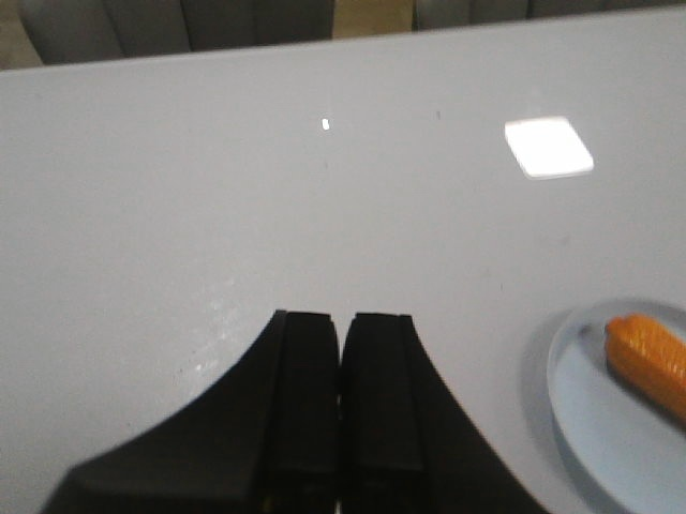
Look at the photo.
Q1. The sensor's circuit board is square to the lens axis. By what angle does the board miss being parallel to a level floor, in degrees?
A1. 39 degrees.

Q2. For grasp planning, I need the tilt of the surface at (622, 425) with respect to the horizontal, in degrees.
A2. 1 degree.

